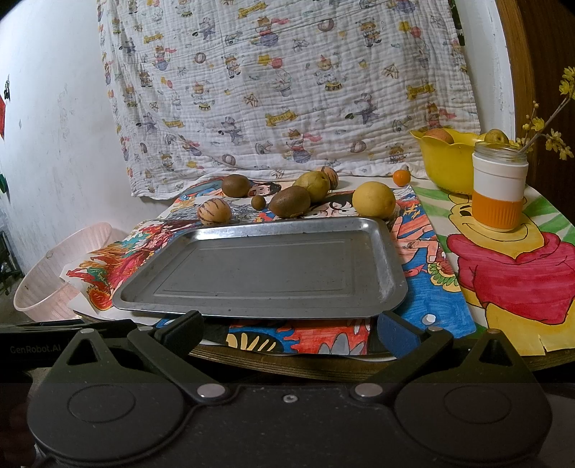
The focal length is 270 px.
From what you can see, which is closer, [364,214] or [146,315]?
[146,315]

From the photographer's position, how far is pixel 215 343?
20.3cm

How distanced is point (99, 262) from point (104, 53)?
2.583ft

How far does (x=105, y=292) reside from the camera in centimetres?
30.5

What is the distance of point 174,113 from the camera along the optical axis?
0.61m

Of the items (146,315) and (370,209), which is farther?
(370,209)

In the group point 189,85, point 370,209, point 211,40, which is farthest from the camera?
point 189,85

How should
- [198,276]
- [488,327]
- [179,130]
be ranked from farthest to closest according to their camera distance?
[179,130] → [198,276] → [488,327]

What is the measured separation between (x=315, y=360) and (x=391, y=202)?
0.24 metres

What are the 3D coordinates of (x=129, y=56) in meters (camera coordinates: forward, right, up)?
(0.553, -0.493, 0.585)

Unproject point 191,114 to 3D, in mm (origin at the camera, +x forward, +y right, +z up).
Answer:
(601, -257, 344)

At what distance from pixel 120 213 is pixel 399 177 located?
3.186 ft

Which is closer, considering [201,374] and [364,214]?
[201,374]

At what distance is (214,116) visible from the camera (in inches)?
23.03

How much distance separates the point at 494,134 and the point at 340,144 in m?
0.33

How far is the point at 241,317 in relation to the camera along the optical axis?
8.24 inches

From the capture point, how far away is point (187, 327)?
10.7cm

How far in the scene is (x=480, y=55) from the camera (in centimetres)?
35.5

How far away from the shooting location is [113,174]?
0.81 metres

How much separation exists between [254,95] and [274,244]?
38.5cm

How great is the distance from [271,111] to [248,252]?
0.37 meters

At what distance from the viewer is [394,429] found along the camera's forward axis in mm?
41

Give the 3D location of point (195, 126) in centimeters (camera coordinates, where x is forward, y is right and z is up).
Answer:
(61.5, -24.7, 31.3)
